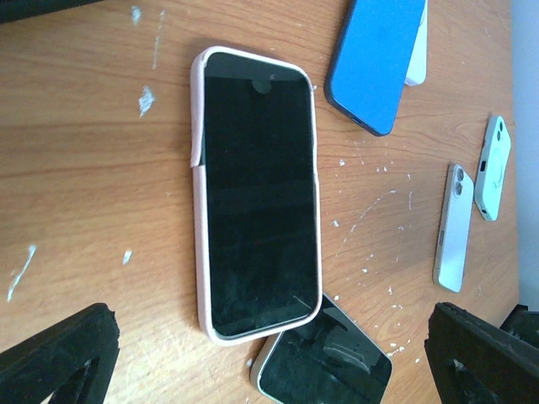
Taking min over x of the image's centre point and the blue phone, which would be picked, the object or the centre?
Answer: the centre
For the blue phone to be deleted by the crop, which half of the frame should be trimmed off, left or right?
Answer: right
